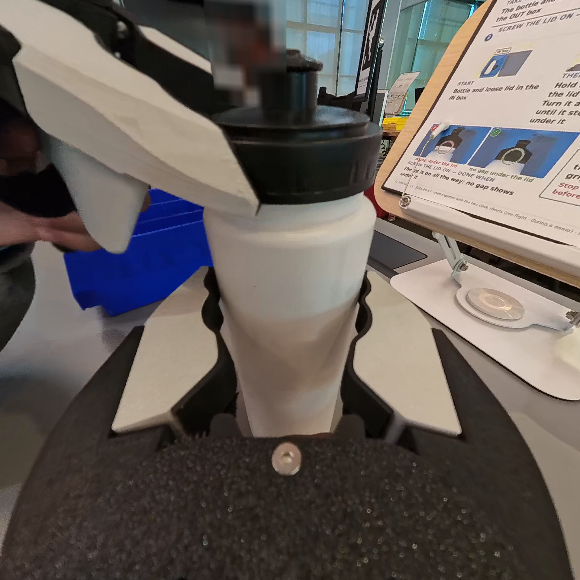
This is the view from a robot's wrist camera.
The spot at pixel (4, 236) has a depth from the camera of 12.4 cm.
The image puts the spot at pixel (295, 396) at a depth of 12.8 cm.
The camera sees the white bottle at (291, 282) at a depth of 8.7 cm.
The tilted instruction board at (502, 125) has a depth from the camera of 22.6 cm.
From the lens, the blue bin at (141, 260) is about 29.3 cm away.
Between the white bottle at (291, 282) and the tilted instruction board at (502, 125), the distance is 28.3 cm.
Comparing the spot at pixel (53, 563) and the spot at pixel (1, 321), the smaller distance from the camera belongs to the spot at pixel (53, 563).
